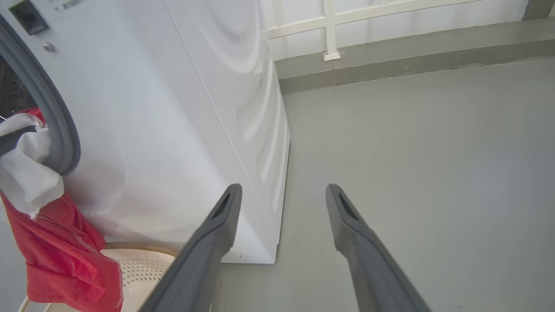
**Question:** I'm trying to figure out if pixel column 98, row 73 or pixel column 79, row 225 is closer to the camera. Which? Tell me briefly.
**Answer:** pixel column 98, row 73

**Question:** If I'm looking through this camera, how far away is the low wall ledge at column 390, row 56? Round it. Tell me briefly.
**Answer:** Roughly 36 in.

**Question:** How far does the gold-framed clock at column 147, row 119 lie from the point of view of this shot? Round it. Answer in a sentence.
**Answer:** There isn't a gold-framed clock in this view.

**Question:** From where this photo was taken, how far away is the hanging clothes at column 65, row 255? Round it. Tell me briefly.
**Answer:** Maybe 12 in.

